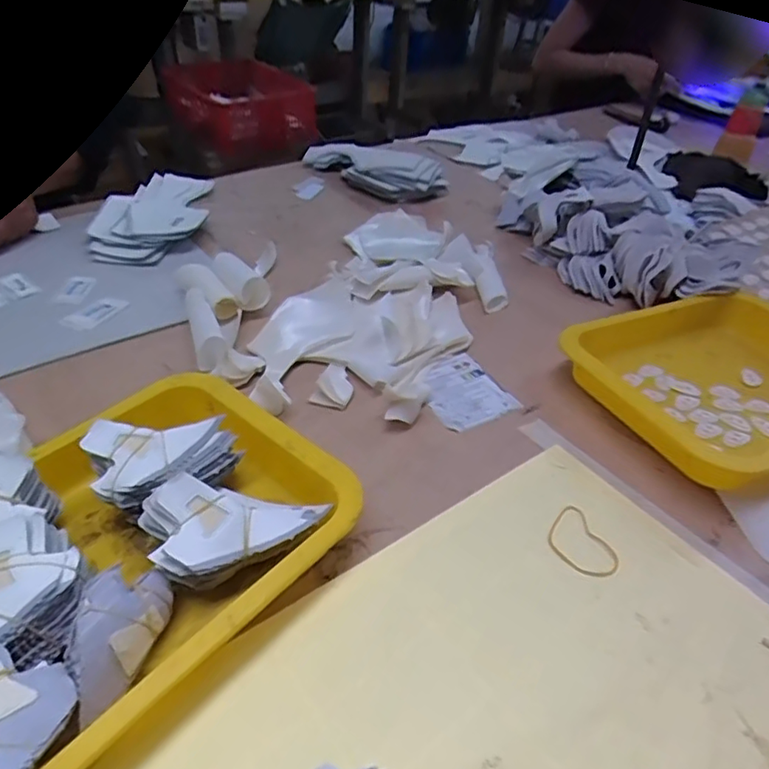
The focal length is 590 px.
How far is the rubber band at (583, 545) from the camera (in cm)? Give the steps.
Edges: (559, 511), (612, 575)
Real span: about 5.7 cm
Apparent span = sqrt((612 - 559)^2 + (575 - 511)^2) = 83 px
Depth = focal length * real span / apparent span = 590 * 5.7 / 83 = 40.5 cm
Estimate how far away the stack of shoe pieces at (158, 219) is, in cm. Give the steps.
Edges: (88, 246), (214, 185)
Real span: about 17.5 cm
Apparent span = sqrt((214 - 88)^2 + (246 - 185)^2) = 140 px
Depth = focal length * real span / apparent span = 590 * 17.5 / 140 = 73.8 cm
